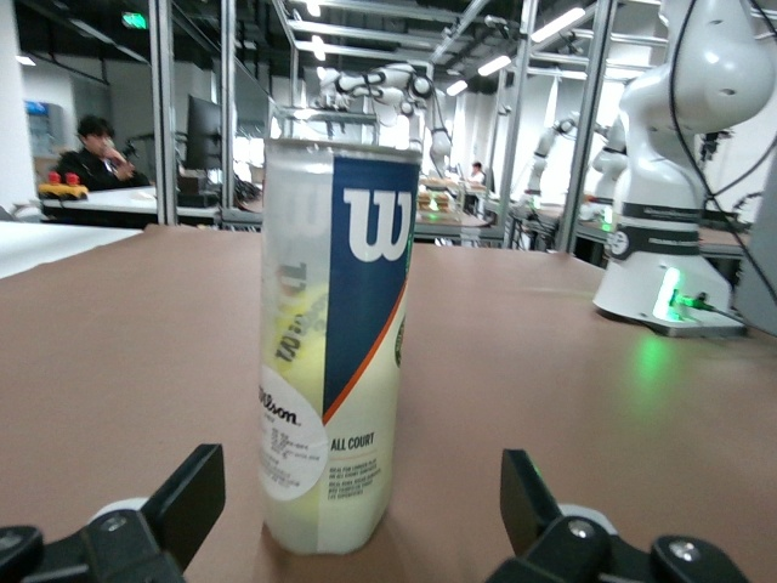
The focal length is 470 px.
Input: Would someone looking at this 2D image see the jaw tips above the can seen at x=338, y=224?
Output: No.
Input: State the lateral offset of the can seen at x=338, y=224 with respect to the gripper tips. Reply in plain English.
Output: I'd say 13 millimetres left.
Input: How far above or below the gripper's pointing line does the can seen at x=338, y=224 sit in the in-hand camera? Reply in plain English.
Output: That's 90 millimetres up, gripper frame.
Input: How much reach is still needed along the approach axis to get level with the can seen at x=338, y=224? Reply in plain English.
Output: It's 44 millimetres.
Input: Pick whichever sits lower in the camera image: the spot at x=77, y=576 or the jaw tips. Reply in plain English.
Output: In the camera image, the spot at x=77, y=576 appears lower than the jaw tips.
